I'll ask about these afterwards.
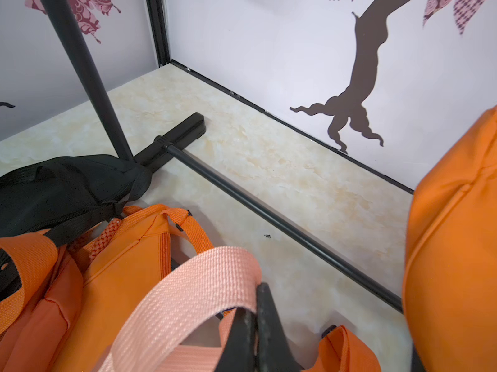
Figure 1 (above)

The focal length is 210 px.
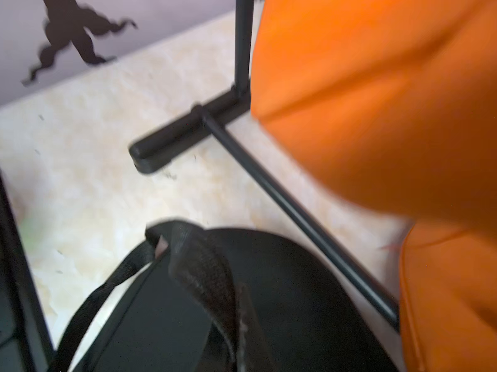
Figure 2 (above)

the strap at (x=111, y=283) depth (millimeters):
220
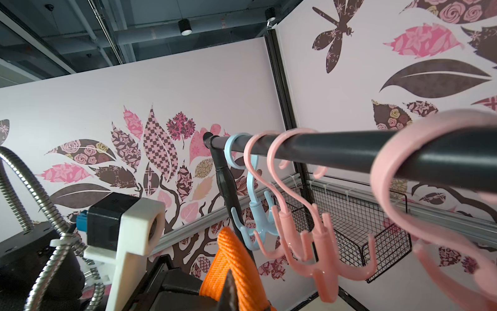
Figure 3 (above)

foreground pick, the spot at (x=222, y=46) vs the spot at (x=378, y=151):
spot at (x=378, y=151)
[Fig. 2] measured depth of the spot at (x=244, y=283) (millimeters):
219
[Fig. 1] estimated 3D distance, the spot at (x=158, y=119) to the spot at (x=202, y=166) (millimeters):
187
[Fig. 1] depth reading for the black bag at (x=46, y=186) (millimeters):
339
